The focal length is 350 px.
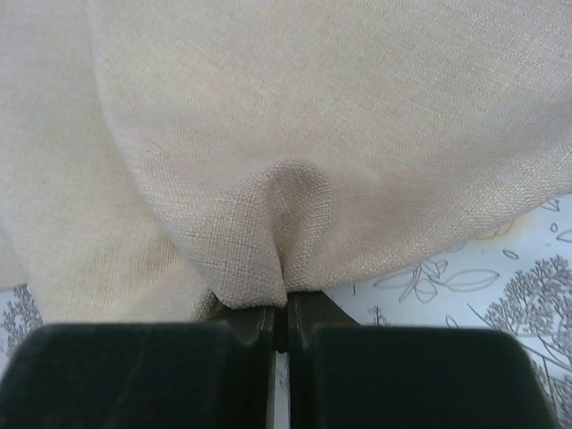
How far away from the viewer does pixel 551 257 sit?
13.8 centimetres

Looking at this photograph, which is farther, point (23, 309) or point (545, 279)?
point (23, 309)

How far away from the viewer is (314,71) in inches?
6.31

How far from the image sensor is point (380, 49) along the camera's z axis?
6.05 inches

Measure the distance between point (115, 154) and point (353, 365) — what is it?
0.605ft

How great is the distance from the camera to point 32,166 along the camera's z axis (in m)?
0.188

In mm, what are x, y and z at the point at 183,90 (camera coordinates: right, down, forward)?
(-48, -60, 164)

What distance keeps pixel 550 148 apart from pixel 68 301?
0.702 ft

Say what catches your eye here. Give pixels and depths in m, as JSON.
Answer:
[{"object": "napkin", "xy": [313, 107], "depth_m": 0.158}]

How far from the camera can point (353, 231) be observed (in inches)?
4.72

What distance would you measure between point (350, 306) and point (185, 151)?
98 millimetres

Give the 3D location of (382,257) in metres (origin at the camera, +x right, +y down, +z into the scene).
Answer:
(0.033, 0.014, 0.121)

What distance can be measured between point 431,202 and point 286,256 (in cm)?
6.1

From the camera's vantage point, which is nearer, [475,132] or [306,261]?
[306,261]

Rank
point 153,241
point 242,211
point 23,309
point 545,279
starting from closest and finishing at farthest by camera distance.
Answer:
point 242,211
point 545,279
point 153,241
point 23,309

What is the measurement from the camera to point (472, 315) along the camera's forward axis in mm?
145

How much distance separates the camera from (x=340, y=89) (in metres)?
0.157

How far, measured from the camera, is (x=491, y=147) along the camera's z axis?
0.447 feet
